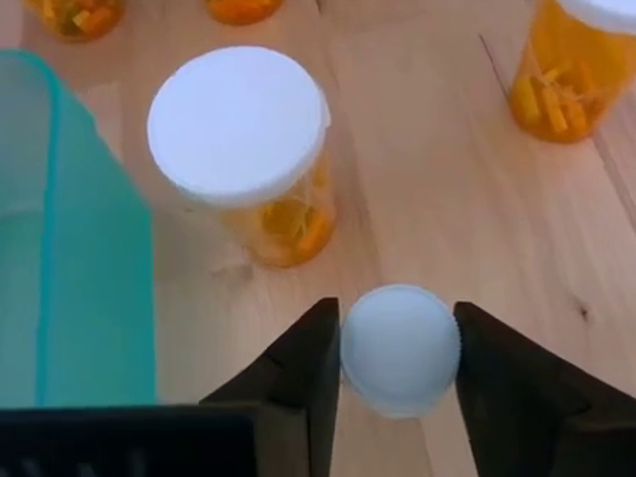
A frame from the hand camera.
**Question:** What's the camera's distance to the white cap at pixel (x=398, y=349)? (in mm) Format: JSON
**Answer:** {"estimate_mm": 92}

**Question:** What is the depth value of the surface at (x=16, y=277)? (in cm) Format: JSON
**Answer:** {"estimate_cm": 18.7}

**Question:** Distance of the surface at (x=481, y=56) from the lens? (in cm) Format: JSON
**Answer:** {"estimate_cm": 19.7}

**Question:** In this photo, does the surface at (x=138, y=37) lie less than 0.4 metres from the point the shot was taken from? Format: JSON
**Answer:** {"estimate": true}

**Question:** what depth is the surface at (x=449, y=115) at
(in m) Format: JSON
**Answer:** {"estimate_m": 0.188}

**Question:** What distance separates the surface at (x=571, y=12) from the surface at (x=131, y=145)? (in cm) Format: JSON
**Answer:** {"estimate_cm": 17.3}

